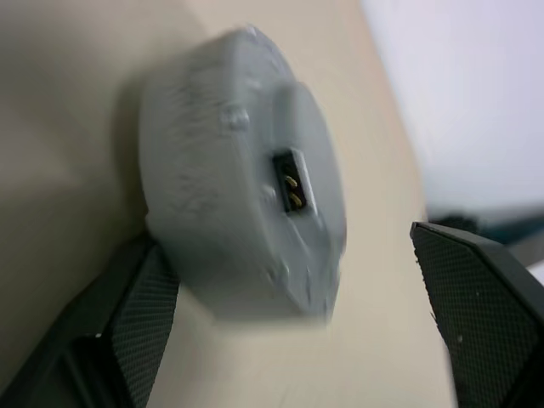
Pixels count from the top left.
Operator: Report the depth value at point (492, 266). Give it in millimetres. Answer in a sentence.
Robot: Measured from the camera, point (492, 266) is 67 millimetres away.
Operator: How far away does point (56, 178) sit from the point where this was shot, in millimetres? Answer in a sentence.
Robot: The depth at point (56, 178) is 70 millimetres.
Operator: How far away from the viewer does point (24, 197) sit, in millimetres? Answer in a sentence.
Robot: The camera is separated from point (24, 197) by 65 millimetres.
